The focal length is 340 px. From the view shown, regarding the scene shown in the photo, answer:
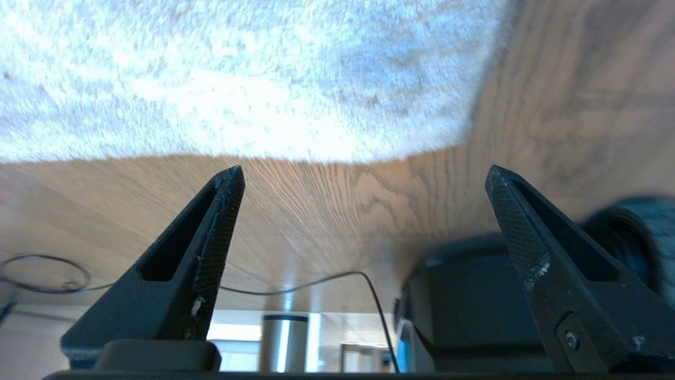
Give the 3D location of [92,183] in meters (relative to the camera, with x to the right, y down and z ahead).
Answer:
(-0.313, -0.018, 0.429)

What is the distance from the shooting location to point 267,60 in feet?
0.731

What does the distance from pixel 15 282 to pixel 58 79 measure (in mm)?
1123

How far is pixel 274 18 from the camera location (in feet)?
0.645

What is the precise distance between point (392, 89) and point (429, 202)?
23.9cm

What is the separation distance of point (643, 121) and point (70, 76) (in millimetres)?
461

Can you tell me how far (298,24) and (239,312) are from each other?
4.389ft

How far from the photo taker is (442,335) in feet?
1.389

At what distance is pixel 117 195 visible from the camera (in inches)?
18.08

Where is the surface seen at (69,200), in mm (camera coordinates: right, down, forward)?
(-386, 4, 483)

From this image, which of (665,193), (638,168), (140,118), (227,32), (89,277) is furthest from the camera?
(89,277)

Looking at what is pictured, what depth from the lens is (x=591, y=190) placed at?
0.406 metres

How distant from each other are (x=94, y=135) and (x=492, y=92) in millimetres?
350

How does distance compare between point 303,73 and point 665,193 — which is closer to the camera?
point 303,73

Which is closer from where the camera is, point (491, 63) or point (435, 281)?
point (491, 63)

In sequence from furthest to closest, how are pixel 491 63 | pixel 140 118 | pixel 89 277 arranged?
pixel 89 277 > pixel 140 118 > pixel 491 63

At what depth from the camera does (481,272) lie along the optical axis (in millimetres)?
445

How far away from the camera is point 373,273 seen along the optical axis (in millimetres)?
765

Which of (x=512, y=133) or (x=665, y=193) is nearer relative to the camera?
(x=512, y=133)

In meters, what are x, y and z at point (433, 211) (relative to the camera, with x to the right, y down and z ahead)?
(0.132, 0.019, 0.470)

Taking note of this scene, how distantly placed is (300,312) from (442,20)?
1230 mm

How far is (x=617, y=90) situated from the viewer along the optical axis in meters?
0.259

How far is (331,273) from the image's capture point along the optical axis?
773mm
